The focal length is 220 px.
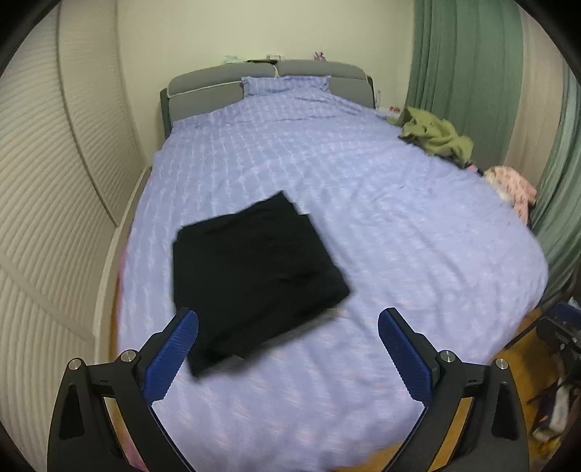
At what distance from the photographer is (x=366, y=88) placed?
160.3 centimetres

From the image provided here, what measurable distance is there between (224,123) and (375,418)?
1.466 metres

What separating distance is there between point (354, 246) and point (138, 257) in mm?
568

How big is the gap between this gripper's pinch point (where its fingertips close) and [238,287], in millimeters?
235

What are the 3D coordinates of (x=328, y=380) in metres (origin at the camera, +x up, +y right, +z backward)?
(-0.237, 0.072, -0.338)

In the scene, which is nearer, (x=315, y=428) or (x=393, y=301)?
(x=315, y=428)

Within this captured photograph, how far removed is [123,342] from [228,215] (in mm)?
373

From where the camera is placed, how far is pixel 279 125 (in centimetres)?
109.3

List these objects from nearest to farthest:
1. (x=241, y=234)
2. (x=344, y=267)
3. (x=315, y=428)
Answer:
(x=315, y=428) → (x=241, y=234) → (x=344, y=267)

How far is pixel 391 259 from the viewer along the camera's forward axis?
503 millimetres

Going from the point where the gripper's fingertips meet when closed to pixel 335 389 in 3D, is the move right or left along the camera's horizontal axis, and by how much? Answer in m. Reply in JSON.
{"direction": "right", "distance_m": 0.083}

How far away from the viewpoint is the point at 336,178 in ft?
2.334

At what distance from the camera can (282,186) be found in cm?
68.2

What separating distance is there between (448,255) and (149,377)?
0.675 m

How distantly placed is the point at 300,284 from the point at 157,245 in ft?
1.376

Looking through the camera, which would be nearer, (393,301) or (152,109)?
(393,301)

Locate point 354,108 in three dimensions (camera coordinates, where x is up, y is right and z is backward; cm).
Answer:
(104.5, 50.0, -140.0)

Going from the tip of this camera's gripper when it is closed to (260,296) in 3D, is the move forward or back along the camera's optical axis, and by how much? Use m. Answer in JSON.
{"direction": "forward", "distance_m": 0.210}

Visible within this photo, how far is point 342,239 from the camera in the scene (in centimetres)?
54.1

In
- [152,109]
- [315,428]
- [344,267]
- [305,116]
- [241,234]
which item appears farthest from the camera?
[152,109]

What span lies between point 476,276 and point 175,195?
0.982 meters

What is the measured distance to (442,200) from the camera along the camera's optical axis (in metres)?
0.692

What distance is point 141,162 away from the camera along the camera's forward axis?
1.683 meters

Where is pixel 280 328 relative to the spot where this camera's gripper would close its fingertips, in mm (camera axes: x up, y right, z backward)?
(-94, -11, -204)

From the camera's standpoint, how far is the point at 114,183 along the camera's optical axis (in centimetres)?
117.6

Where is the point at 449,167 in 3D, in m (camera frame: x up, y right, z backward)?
(0.421, 0.863, -0.914)

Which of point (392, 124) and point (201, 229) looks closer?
point (201, 229)
